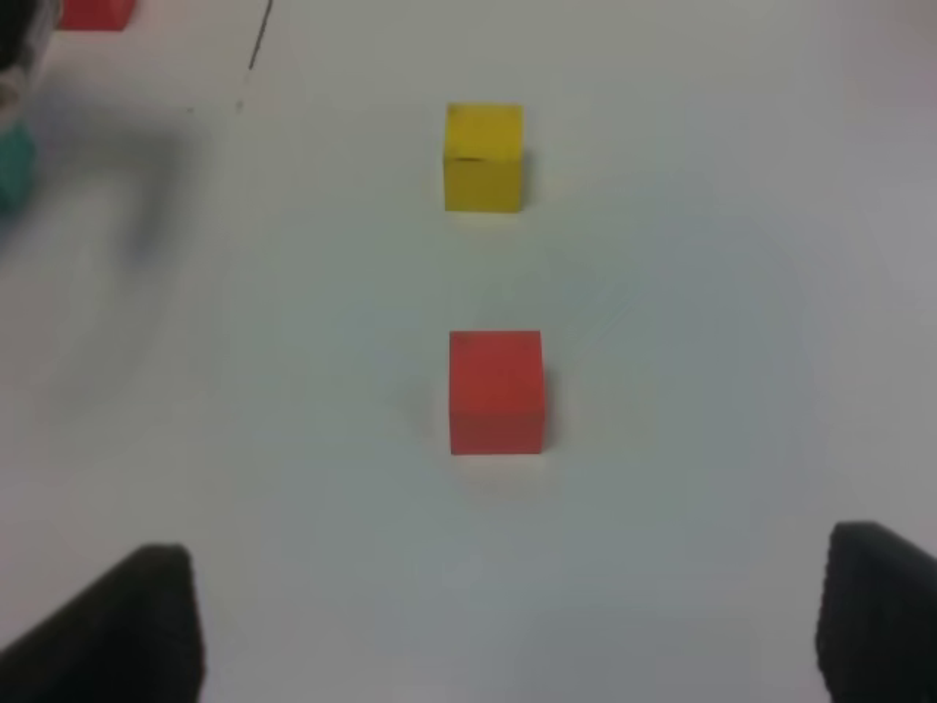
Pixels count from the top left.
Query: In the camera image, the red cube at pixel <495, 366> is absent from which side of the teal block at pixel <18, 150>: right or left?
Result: left
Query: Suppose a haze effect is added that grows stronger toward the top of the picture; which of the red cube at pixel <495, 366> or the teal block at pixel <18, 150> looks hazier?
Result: the teal block
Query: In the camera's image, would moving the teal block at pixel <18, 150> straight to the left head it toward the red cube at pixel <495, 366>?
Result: no
